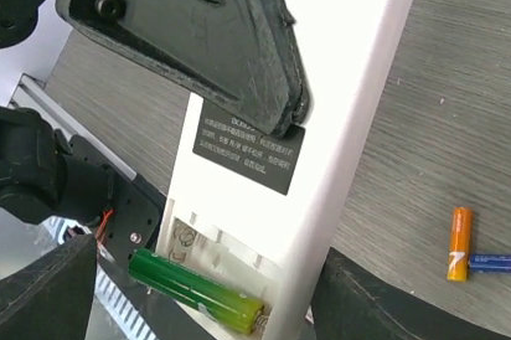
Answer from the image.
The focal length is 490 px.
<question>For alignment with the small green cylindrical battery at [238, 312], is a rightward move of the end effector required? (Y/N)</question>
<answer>Y</answer>
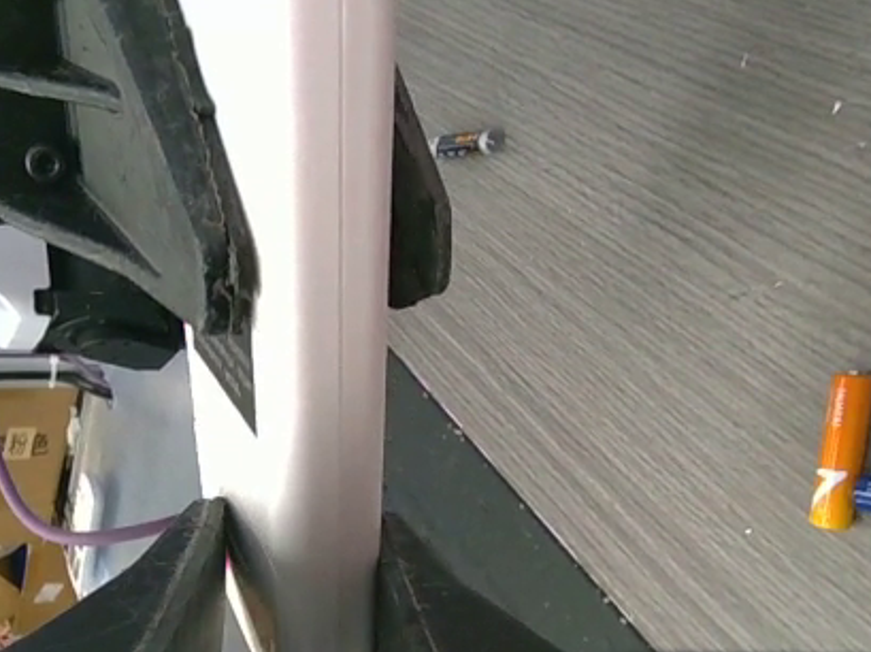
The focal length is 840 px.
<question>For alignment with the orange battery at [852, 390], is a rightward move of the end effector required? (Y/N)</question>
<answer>Y</answer>
